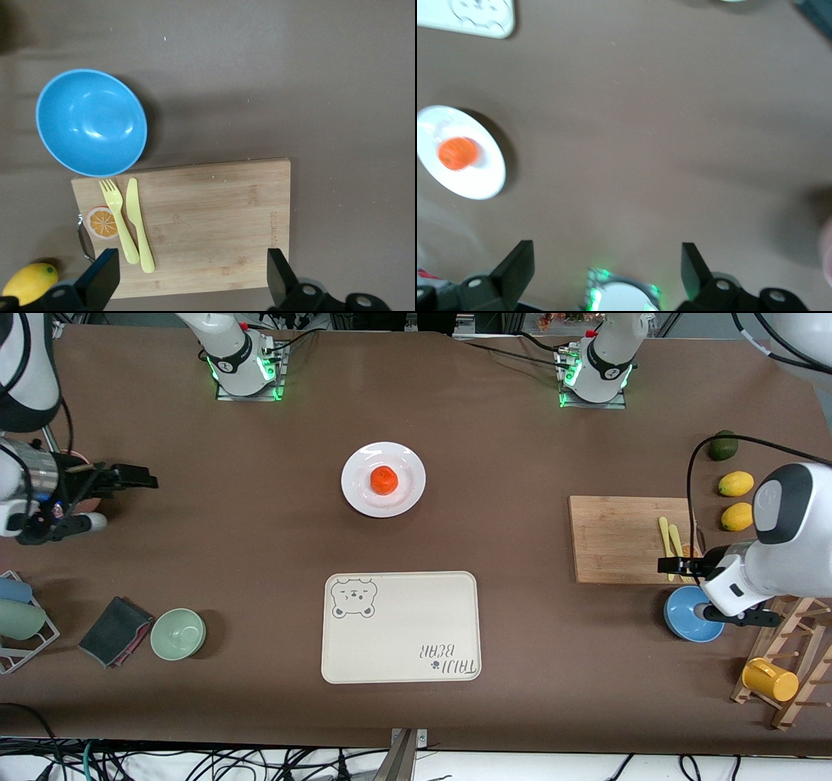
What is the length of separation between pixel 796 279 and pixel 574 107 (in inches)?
23.47

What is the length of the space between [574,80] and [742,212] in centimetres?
41.6

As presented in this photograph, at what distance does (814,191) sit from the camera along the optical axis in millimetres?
449

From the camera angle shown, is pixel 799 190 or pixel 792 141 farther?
pixel 799 190

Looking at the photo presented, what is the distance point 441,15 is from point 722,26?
49.0cm

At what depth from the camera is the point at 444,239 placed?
2.483 ft

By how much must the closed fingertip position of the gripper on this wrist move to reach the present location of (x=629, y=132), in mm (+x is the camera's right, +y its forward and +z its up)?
(17, 316, 104)

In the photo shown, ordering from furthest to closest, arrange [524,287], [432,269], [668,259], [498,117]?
1. [432,269]
2. [668,259]
3. [498,117]
4. [524,287]

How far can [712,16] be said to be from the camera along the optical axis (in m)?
0.370

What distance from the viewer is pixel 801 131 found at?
41.2 centimetres

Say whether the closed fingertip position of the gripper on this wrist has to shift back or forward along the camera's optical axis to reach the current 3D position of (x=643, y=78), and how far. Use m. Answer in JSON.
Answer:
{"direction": "forward", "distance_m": 0.266}

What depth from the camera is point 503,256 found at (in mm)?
731

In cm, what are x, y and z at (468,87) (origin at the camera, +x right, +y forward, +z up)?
(-32.3, 51.2, 14.3)

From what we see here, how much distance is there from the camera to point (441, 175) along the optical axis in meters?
0.610

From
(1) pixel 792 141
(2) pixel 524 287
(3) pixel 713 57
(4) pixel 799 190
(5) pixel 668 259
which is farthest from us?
(5) pixel 668 259

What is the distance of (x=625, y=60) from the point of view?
42.4cm

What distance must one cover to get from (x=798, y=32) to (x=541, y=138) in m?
0.478

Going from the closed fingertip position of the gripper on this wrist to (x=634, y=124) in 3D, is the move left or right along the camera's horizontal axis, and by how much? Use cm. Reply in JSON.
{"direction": "right", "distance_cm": 2.6}

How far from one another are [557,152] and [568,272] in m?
0.372

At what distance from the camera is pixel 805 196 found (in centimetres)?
45.7

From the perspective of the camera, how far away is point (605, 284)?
2.241ft

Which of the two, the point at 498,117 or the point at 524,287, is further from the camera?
the point at 498,117

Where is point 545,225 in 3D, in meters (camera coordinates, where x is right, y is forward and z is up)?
(-0.206, 0.636, -0.175)

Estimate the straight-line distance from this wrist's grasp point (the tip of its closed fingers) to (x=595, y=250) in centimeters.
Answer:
50.7

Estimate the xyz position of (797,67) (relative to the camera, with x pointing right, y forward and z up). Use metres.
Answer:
(0.258, 0.375, 0.134)

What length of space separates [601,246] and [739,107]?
448 mm

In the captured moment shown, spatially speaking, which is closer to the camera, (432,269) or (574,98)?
(574,98)
